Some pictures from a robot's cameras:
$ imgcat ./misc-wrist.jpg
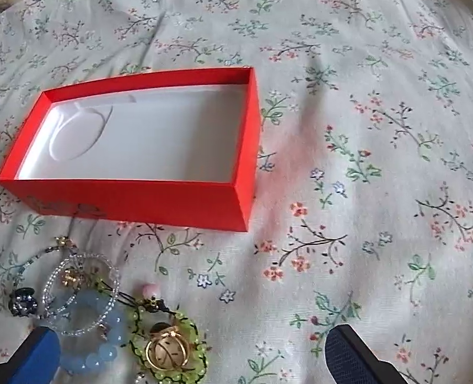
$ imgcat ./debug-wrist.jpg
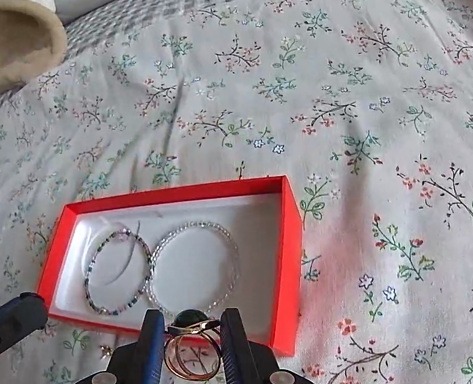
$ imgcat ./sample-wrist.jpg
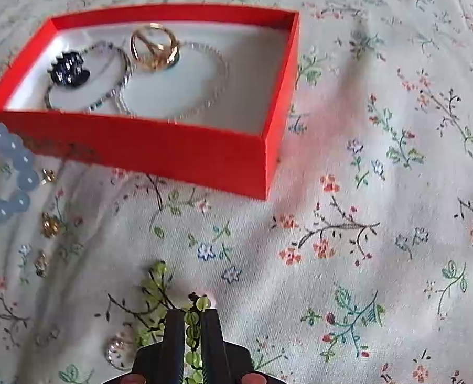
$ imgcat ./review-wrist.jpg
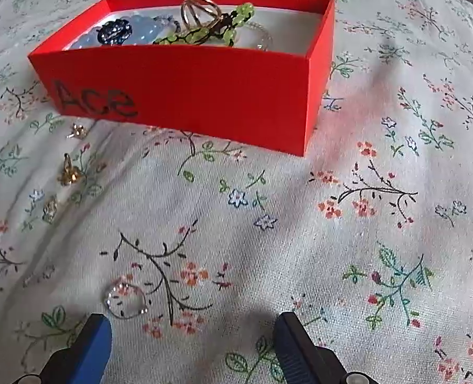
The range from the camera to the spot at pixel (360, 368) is ten centimetres.
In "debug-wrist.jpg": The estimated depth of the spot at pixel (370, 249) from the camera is twenty centimetres.
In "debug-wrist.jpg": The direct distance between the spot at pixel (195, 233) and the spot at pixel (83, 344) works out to fourteen centimetres.
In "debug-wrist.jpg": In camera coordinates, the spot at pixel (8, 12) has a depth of fifty-five centimetres.
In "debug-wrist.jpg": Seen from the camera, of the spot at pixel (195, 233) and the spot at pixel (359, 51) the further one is the spot at pixel (359, 51).
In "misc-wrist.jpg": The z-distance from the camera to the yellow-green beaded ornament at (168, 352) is seventeen centimetres.
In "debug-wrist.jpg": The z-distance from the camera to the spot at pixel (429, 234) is nineteen centimetres.
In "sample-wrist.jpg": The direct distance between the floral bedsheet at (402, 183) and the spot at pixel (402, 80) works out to nine centimetres.
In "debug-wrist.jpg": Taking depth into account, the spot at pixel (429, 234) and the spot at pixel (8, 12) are eighty-nine centimetres apart.
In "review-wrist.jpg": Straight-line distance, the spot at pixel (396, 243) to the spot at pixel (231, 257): eight centimetres.
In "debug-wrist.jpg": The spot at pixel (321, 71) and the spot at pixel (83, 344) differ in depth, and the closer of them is the spot at pixel (83, 344).
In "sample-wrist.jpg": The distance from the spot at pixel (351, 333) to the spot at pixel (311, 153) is ten centimetres.
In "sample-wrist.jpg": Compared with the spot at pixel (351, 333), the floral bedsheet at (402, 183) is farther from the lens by three centimetres.
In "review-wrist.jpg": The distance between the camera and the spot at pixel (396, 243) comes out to fourteen centimetres.
